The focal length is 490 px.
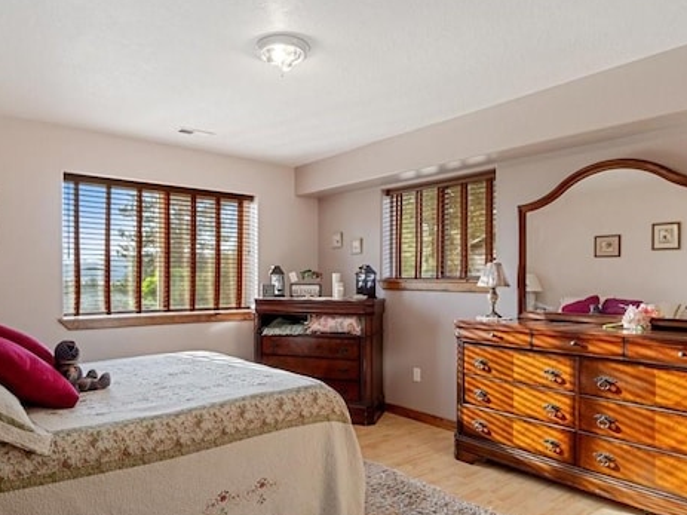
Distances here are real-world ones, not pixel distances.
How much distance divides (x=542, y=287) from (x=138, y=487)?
2812mm

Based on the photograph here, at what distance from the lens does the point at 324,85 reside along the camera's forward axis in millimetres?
2917

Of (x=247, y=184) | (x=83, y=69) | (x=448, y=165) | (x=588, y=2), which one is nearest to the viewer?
(x=588, y=2)

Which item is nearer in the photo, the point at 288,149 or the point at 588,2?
the point at 588,2

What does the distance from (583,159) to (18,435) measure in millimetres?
3393

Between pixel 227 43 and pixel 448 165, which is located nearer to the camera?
pixel 227 43

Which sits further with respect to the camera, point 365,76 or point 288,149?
point 288,149

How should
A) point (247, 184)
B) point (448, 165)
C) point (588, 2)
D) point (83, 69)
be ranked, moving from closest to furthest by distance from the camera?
point (588, 2), point (83, 69), point (448, 165), point (247, 184)

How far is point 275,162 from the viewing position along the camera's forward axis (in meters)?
4.85

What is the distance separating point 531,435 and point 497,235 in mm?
1430

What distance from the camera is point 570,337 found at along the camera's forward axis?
2870 mm

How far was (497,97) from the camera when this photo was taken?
3223 mm

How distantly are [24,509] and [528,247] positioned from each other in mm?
3223

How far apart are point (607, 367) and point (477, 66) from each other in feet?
5.70

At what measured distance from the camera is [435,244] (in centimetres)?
429

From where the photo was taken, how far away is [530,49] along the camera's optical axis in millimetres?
2541

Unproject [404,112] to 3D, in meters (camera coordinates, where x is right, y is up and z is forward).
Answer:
(0.41, 1.00, 3.46)

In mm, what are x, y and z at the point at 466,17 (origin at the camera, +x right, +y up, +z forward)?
(522, 1033, 2189)

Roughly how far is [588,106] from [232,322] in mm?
3258

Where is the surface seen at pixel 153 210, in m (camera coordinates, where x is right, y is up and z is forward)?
(-1.65, 0.41, 4.16)

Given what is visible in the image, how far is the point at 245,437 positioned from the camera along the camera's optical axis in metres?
2.03

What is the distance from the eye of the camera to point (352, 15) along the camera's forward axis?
2131 millimetres

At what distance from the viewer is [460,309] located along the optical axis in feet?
13.2
